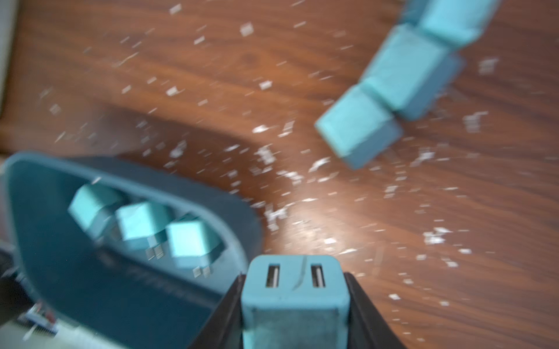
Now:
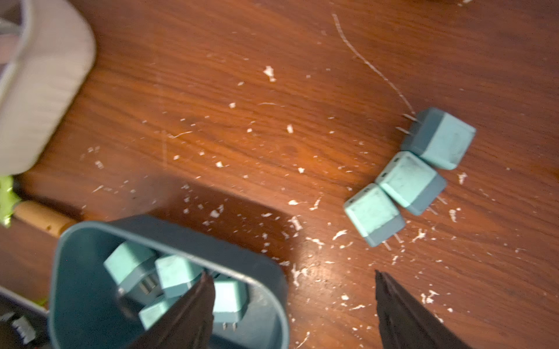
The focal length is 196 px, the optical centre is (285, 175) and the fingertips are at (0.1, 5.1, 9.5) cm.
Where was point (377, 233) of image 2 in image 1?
[360, 150]
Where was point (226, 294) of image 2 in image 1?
[190, 235]
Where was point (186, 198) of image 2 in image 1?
[145, 137]
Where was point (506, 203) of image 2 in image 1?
[555, 95]
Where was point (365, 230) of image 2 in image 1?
[344, 146]
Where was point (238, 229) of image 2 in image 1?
[202, 169]
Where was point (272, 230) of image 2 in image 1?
[239, 166]
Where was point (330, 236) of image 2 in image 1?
[307, 168]
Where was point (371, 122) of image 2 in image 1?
[350, 1]
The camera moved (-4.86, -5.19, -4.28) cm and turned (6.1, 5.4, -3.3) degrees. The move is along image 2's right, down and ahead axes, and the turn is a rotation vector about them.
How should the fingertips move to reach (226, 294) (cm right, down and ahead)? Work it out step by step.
In image 1: (190, 235)
Lens distortion: small
With the camera's turn undone = (190, 235) rotated by (-6.1, -5.4, 3.3) degrees = (157, 256)
Parallax in x = 157 - 226 = -69 px
Pixels from centre = 157 - 285 = -128 px
Depth = (focal length * move right - pixels from centre * move ahead) / parallax = (196 * (-4.86) - (-128) * (-4.28)) / (-69) = (-952.56 - 547.84) / (-69) = -1500.4 / (-69) = 21.7 cm
Right of the camera ~ -6.5 cm
Down from the camera ~ 12.3 cm
Offset = (right, down, depth) - fingertips = (-6.5, 12.3, 21.7) - (0.1, 5.1, 9.5) = (-6.6, 7.2, 12.2) cm
Would the fingertips close on that exact spot? no
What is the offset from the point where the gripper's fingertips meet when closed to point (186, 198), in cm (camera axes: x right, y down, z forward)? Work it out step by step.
In image 1: (145, 137)
Lens distortion: small
With the camera's turn undone = (145, 137) rotated by (-6.1, -5.4, 3.3) degrees = (120, 147)
Parallax in x = 120 - 186 = -66 px
Pixels from centre = 120 - 285 = -165 px
Depth = (focal length * move right - pixels from centre * move ahead) / parallax = (196 * (-4.86) - (-165) * (-4.28)) / (-66) = (-952.56 - 706.2) / (-66) = -1658.76 / (-66) = 25.1 cm
Right of the camera ~ -12.7 cm
Down from the camera ~ 2.7 cm
Offset = (right, down, depth) - fingertips = (-12.7, 2.7, 25.1) - (0.1, 5.1, 9.5) = (-12.8, -2.4, 15.6) cm
Would the fingertips close on that exact spot? no
